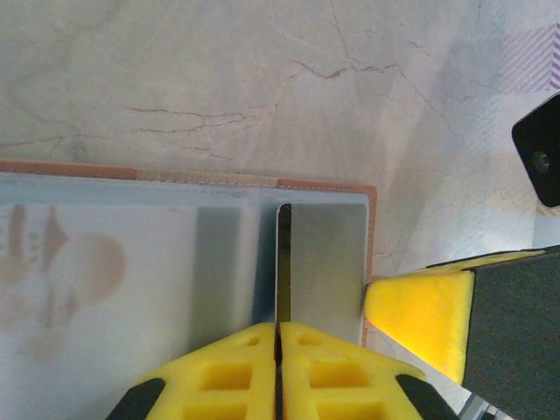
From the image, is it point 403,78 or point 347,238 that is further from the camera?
point 403,78

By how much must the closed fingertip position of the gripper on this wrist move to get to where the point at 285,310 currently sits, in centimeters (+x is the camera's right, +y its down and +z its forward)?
(0.2, -0.7, 0.4)

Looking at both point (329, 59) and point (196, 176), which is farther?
point (329, 59)

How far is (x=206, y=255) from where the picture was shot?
3.22 inches

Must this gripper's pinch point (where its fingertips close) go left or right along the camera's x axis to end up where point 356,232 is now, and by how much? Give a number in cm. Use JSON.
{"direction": "right", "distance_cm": 2.8}

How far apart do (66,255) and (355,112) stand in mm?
108

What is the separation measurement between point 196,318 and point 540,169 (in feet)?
0.511

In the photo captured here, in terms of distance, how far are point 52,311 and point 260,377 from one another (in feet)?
0.129

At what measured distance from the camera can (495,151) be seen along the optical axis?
0.278m

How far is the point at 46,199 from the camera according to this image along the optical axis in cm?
6.2

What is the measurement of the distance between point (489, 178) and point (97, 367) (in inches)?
11.75

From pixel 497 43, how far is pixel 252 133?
9.92 inches

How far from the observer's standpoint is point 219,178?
0.297 ft

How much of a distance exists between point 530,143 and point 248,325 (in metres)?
0.144

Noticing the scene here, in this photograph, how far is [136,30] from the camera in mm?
72

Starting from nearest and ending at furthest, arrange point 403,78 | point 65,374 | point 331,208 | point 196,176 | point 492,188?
point 65,374 < point 196,176 < point 331,208 < point 403,78 < point 492,188

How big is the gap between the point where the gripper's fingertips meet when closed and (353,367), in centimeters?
2.8

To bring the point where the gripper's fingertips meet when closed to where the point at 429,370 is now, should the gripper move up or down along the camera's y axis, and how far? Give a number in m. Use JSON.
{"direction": "down", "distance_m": 0.069}

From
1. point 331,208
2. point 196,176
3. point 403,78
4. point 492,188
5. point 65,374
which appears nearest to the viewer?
point 65,374

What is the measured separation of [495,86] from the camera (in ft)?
0.851

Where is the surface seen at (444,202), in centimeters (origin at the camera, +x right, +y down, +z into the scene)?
(10.4, -0.5, 20.9)

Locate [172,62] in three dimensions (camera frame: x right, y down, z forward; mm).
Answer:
(-23, -34, 78)

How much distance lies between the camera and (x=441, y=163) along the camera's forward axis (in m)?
0.198

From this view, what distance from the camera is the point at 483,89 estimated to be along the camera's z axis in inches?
9.42

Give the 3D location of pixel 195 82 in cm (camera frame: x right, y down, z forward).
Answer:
(-1.9, -3.1, 8.3)

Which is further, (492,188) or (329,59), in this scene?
(492,188)

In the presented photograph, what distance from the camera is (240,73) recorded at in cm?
9.2
